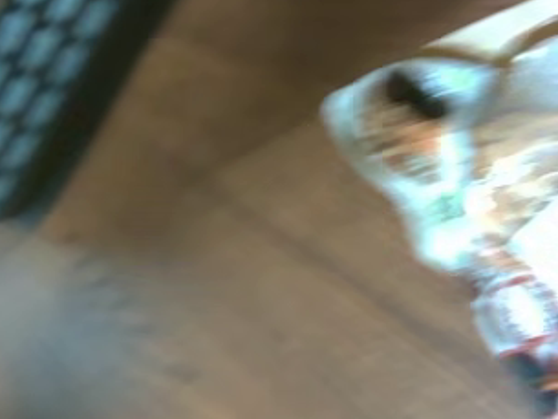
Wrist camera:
which is nearer, the spot at (19,418) or the spot at (357,392)
Use a full sentence.
The nearer to the camera, of the spot at (19,418) and the spot at (357,392), is the spot at (357,392).
Say the depth of the spot at (441,74). (Unit: m) Round it. Use a full sentence.
Relative to the camera, the spot at (441,74) sits at a depth of 0.22 m.
How far does the spot at (180,79) lie from the point of view of this shot? (Unit: m) Round it. Use a full sentence.
Along the camera's viewing axis, the spot at (180,79) is 0.41 m out.
what's the real distance the spot at (443,66) to the spot at (180,79)
(Unit: m) Round it. Use a full sentence.
A string stretched from the spot at (443,66) to the spot at (180,79) would measure 0.23 m.
depth of the spot at (443,66)
(Unit: m) Round it. Use a full sentence.
The distance from the camera to the spot at (443,66) is 0.22 m.
What is the direct line distance between the spot at (430,242) and the spot at (441,74)? (Unit: m) Round it. Use a full sentence.
The distance of the spot at (430,242) from the spot at (441,74) is about 0.06 m.
